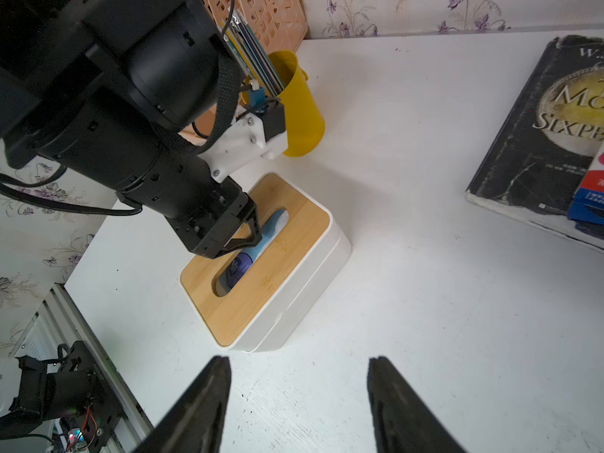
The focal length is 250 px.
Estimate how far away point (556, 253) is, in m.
0.26
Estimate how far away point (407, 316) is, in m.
0.29
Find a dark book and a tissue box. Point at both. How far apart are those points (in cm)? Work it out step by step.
Dark book: pixel (557, 130), depth ≈ 27.8 cm
Tissue box: pixel (305, 282), depth ≈ 28.9 cm
Gap across the image ≈ 31.6 cm
Depth gap = 28.9 - 27.8 = 1.1 cm
Total distance = sqrt(gap across the image^2 + depth gap^2) = sqrt(31.6^2 + 1.1^2) = 31.6 cm
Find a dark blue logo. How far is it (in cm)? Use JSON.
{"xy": [242, 263], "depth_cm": 28.7}
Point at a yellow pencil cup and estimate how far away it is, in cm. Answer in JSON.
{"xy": [297, 113], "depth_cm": 38.1}
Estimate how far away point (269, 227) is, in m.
0.29
